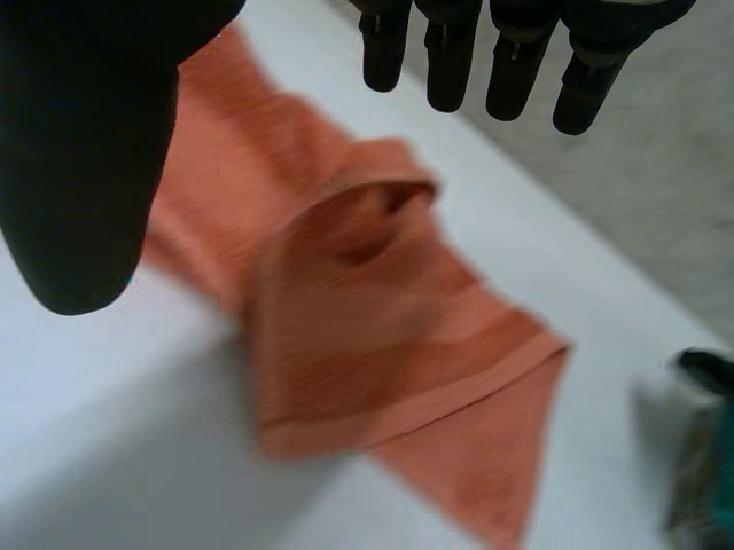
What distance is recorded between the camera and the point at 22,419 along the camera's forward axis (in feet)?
0.514

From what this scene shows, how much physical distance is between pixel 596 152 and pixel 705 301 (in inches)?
9.31

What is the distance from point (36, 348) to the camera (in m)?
0.173

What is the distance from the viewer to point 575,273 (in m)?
0.481

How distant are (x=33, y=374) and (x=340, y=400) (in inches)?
4.98

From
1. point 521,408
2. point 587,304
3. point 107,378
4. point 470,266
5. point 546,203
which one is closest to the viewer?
point 107,378

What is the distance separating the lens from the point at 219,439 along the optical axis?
0.183 m

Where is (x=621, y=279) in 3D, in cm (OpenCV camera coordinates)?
(31.4, 0.9, 54.7)

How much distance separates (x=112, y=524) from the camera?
14.9 centimetres

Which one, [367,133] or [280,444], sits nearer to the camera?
[280,444]

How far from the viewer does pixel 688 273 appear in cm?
57.5

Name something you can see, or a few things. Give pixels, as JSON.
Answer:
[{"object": "towel", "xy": [368, 308]}]

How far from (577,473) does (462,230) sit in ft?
0.709

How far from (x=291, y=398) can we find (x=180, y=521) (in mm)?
66

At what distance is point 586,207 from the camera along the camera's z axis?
617 mm

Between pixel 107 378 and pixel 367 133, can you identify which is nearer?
pixel 107 378

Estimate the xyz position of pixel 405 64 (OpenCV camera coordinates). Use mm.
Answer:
(65, -316, 689)

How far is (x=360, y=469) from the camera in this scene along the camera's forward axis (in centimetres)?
20.5
